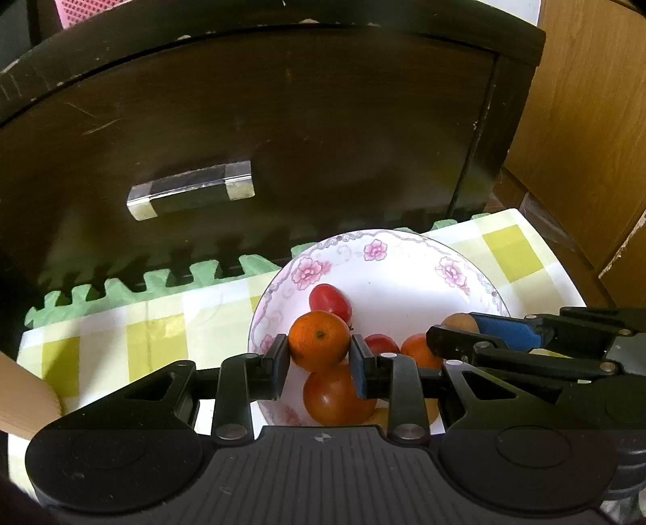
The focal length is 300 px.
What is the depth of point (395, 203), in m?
0.259
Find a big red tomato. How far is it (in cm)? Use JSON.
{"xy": [326, 298], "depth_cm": 20.4}
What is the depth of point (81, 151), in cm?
14.5
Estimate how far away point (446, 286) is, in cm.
22.5
